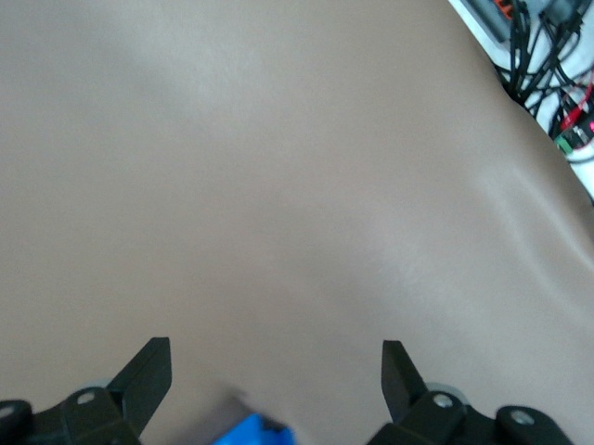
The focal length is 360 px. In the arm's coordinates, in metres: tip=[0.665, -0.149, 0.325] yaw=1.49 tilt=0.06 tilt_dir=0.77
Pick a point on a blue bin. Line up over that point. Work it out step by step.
Blue bin: at (251, 432)
Spot straight below the gripper: (282, 245)
Error right in the picture ≈ -0.047 m
Error up in the picture ≈ -0.245 m
Picture right, in the arm's axes = (cos(yaw), sin(yaw)) = (cos(1.49), sin(1.49)) = (0.081, 0.997)
Picture up, in the arm's axes = (-sin(yaw), cos(yaw)) = (-0.997, 0.081)
Move = error right × picture right + error up × picture up = -0.047 × (0.081, 0.997) + (-0.245) × (-0.997, 0.081) = (0.240, -0.067) m
New position = tip + move = (0.665, -0.149) + (0.240, -0.067) = (0.905, -0.216) m
Distance to move = √(0.240² + (-0.067)²) = 0.249 m
Lined up before the move (within 0.02 m)? 0.249 ≥ 0.02, so no
